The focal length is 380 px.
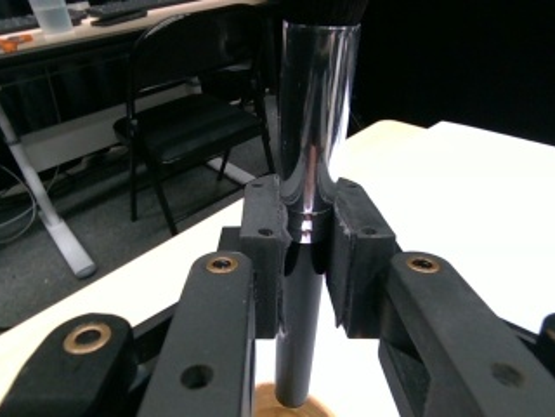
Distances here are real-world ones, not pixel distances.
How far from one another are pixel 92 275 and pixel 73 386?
1.39 m

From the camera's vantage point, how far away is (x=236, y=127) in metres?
1.20

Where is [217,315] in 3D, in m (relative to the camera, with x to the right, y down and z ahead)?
(-0.010, 0.017, 0.060)

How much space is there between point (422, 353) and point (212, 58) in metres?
1.14

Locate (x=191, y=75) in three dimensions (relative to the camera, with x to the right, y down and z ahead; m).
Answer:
(-0.245, -0.379, 1.074)

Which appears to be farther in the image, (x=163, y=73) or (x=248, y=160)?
(x=248, y=160)

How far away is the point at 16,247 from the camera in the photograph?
4.684 ft

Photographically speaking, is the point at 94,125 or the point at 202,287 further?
the point at 94,125

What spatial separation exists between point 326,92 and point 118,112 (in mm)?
1655

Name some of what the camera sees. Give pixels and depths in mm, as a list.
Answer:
- shiny metal ferrule [316, 112]: 79 mm

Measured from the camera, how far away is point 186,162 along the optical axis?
1116 millimetres

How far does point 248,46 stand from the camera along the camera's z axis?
1.18 metres

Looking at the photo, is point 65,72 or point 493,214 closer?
point 493,214

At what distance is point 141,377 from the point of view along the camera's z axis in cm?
6.2

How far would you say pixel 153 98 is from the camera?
4.852ft

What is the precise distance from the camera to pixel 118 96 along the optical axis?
5.183 feet

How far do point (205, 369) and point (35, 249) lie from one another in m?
1.64

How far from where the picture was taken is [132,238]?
142.8 centimetres
